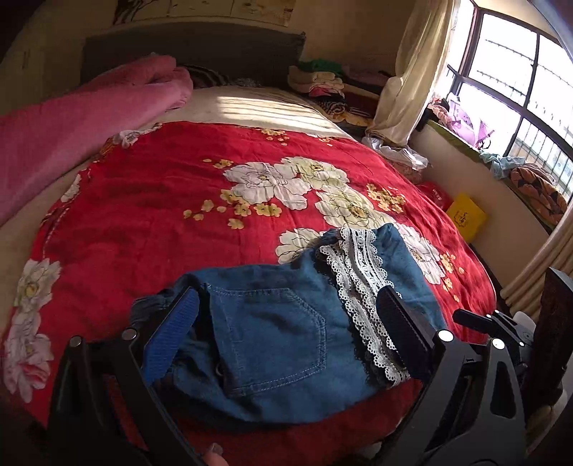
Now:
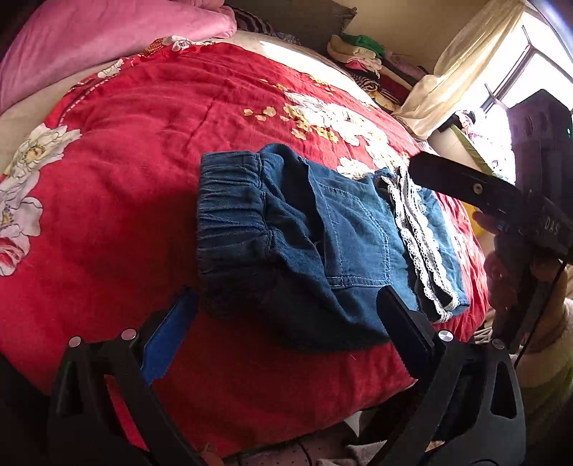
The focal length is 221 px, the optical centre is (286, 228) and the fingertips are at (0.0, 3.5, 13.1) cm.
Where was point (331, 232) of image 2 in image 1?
[229, 355]
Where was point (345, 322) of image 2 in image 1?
[245, 421]
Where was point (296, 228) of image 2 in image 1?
[193, 362]
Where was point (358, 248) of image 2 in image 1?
[270, 354]
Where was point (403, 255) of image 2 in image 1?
[349, 328]
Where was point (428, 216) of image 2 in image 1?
[387, 266]
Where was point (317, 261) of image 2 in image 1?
[210, 384]
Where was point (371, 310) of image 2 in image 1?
[279, 406]
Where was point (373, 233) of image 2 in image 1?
[300, 324]
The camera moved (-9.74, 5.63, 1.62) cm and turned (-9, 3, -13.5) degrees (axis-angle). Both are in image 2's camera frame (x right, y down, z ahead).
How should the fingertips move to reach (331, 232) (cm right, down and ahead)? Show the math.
Same point in image 1: (229, 355)
Lens distortion: too large to triangulate
Estimated depth ~ 13.7 cm
Right of the camera = (x - centre x) * depth / focal length = (331 - 286) * 13.7 / 221 = 2.8 cm
Down from the camera = (y - centre y) * depth / focal length = (232 - 228) * 13.7 / 221 = 0.2 cm
Offset = (right, down, depth) - fingertips = (2.8, 0.2, 13.7) - (0.0, 3.5, 13.1) = (2.8, -3.3, 0.6) cm
Would closing now pinch that exact spot? no
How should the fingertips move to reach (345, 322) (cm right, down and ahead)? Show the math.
Same point in image 1: (245, 421)
Lens distortion: too large to triangulate
Estimated depth ~ 11.4 cm
Right of the camera ~ 3.3 cm
Down from the camera ~ 5.3 cm
Offset = (right, down, depth) - fingertips = (3.3, 5.3, 11.4) - (0.0, 3.5, 13.1) = (3.3, 1.8, -1.7) cm
Would closing now pinch that exact spot? maybe
